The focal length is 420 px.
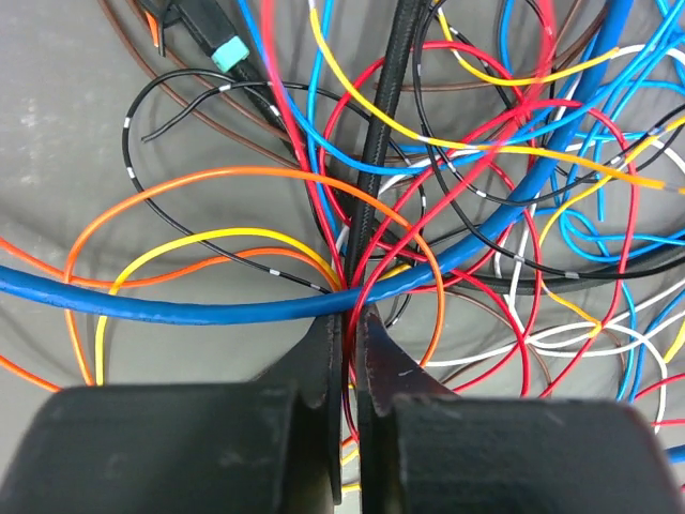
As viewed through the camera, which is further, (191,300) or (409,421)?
(191,300)

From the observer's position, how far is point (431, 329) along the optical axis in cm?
16.2

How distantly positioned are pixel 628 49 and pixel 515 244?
0.07 meters

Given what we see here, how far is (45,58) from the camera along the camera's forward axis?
107 mm

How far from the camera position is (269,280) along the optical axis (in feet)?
0.46

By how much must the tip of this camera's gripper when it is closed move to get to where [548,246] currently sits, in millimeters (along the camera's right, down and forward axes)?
(77, -23, 13)

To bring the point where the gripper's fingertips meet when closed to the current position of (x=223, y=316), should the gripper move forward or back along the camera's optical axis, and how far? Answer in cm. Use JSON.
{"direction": "back", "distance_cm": 3.7}

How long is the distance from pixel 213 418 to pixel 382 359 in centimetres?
6.3

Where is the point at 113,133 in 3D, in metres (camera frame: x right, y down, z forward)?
(-0.066, -0.035, 0.116)

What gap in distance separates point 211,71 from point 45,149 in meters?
0.05

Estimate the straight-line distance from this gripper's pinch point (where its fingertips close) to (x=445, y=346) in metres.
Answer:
0.04

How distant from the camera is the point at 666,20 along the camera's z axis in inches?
5.09

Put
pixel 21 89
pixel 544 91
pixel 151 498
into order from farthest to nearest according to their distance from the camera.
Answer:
pixel 544 91
pixel 21 89
pixel 151 498

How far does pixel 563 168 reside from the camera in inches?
5.81

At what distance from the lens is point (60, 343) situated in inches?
5.23

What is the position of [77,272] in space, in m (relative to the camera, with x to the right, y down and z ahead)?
(-0.083, 0.005, 0.127)

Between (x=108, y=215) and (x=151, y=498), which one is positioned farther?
(x=108, y=215)

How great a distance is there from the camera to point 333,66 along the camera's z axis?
0.11 metres

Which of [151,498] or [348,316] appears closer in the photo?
[151,498]

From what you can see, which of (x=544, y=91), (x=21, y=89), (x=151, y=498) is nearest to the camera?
(x=151, y=498)

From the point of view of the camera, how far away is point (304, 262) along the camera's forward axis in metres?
0.14

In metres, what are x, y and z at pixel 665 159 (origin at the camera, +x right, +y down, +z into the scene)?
(0.122, -0.038, 0.159)

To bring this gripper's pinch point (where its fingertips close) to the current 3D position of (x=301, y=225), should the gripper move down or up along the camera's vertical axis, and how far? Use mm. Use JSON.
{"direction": "up", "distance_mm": 30}

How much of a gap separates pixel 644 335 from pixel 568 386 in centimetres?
4.0

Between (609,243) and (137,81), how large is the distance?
178 mm

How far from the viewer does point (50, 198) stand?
0.12 metres

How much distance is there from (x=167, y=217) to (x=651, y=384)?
23.1 centimetres
